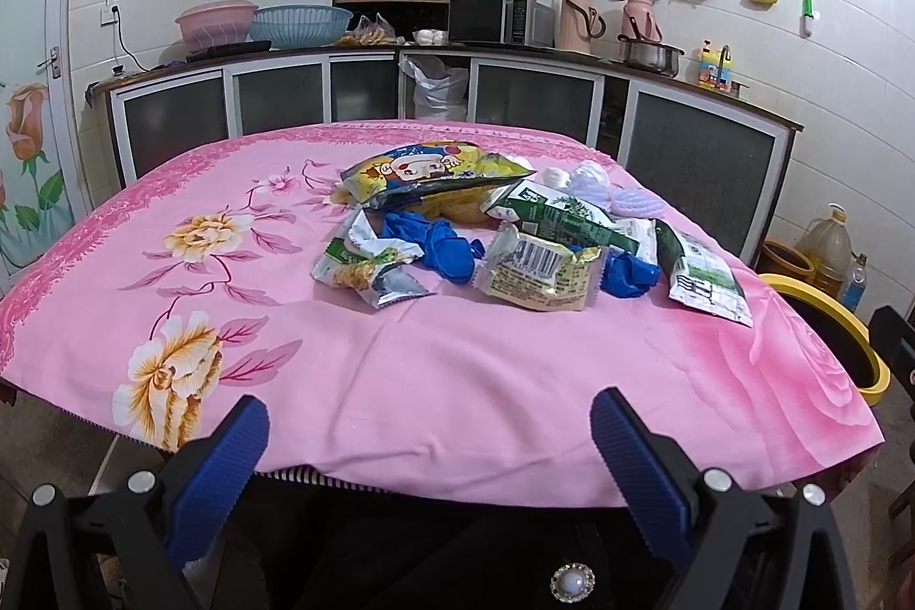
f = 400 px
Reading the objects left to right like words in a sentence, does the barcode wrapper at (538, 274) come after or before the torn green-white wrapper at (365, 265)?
after
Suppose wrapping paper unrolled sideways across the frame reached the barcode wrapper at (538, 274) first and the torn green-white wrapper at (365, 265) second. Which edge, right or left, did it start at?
right
